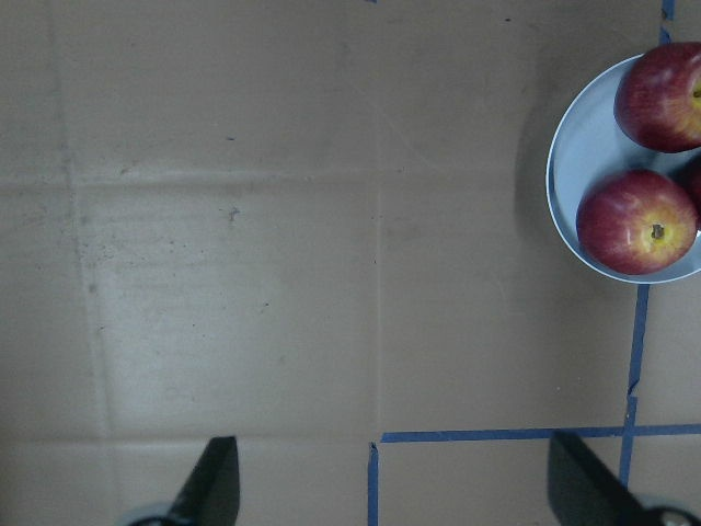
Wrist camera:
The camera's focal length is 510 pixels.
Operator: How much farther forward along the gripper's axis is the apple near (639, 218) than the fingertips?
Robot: 213 mm.
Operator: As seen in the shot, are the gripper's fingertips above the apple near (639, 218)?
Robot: No.
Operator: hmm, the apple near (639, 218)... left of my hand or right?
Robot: Right.
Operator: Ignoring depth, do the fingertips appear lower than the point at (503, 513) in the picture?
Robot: No.
